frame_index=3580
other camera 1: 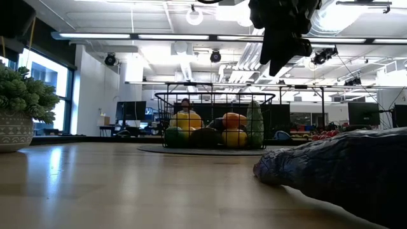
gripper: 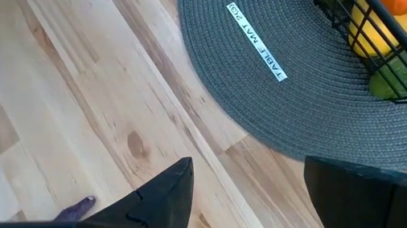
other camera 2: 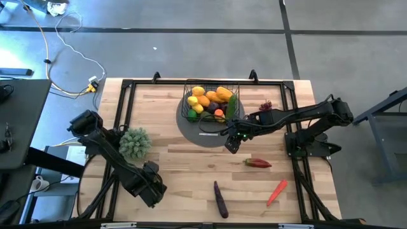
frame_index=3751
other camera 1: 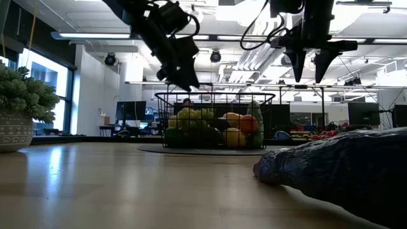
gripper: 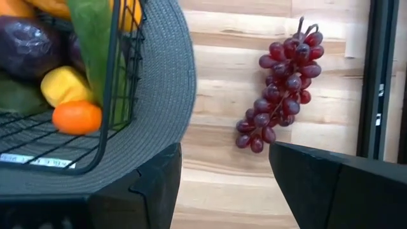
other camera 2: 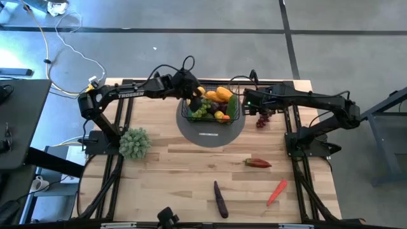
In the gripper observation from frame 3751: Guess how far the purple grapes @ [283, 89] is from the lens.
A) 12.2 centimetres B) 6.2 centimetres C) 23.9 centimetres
C)
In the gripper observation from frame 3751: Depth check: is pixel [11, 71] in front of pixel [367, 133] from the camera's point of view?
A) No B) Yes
B)
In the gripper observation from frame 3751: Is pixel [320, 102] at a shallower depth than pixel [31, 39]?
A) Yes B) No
B)
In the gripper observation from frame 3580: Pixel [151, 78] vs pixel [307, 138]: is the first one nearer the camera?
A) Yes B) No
B)
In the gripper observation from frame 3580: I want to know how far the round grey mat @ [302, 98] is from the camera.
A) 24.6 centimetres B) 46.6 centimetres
A)
